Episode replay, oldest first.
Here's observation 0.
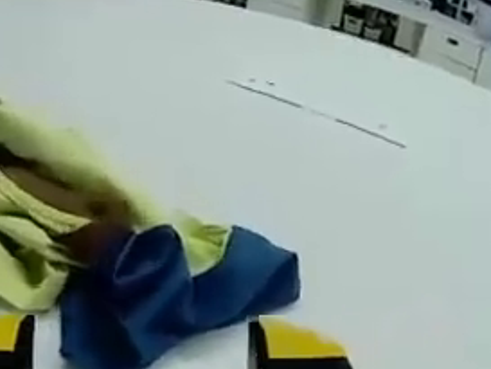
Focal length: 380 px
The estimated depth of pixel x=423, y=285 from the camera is 0.31 m.
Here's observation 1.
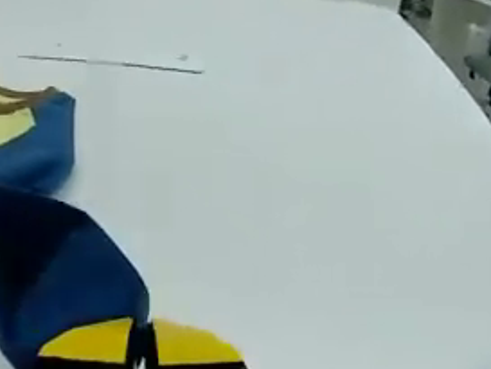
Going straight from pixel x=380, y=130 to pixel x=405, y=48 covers 0.38 m.
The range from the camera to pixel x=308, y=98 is 0.47 m.
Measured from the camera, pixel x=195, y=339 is 0.10 m away.
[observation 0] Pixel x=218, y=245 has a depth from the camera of 0.26 m.
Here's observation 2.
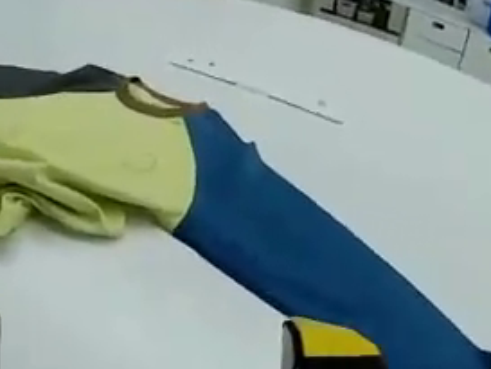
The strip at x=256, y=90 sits 0.57 m from the camera.
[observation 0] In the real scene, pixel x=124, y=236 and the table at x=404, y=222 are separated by 0.28 m, point to point.
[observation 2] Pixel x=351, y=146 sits 0.49 m from the camera.
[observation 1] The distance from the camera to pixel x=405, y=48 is 0.70 m.
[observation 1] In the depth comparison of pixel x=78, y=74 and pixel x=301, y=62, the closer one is pixel x=78, y=74.
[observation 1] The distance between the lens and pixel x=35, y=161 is 0.27 m.
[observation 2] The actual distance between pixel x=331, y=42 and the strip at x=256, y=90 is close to 0.41 m.
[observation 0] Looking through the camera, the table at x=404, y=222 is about 0.37 m away.
